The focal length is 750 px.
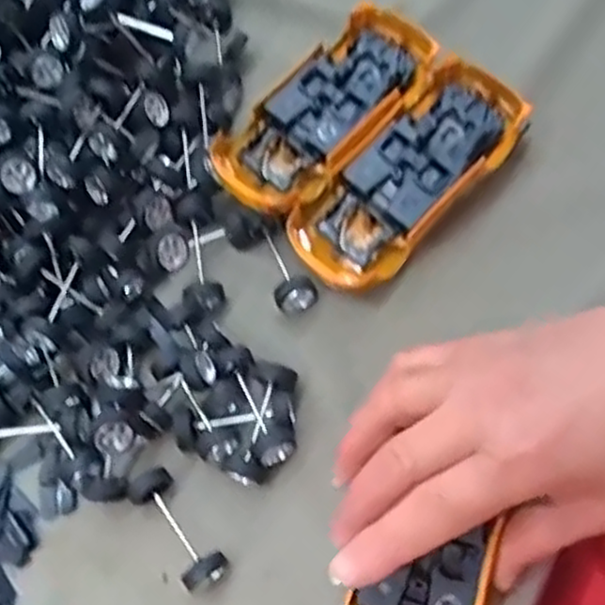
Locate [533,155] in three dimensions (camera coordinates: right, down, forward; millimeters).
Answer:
(116, -74, 380)

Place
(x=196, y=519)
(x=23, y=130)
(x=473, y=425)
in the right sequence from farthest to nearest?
(x=23, y=130) → (x=196, y=519) → (x=473, y=425)

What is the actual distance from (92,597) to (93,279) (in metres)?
0.145

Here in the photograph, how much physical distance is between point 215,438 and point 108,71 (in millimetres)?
196

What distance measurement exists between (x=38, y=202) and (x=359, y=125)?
0.524 feet

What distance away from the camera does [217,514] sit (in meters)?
0.329

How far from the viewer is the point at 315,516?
1.073ft

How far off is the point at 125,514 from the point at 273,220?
156mm

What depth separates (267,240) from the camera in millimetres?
372

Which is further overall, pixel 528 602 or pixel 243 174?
pixel 243 174

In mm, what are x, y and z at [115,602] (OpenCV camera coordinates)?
(-82, 131, 322)

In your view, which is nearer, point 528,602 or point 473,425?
point 473,425

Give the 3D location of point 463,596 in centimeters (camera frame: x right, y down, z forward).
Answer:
(6.2, 11.4, 28.9)

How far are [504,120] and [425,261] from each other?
8.2 cm

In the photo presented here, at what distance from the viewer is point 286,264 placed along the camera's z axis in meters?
0.361

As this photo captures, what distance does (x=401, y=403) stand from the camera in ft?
0.937

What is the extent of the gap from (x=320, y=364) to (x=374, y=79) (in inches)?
5.98

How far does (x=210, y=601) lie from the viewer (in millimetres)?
312

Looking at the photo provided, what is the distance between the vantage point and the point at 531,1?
45.2 centimetres

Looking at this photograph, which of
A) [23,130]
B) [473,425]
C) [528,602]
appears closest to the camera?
[473,425]

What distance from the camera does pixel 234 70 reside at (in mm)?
406

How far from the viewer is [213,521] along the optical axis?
1.075ft

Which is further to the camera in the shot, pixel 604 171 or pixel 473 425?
pixel 604 171
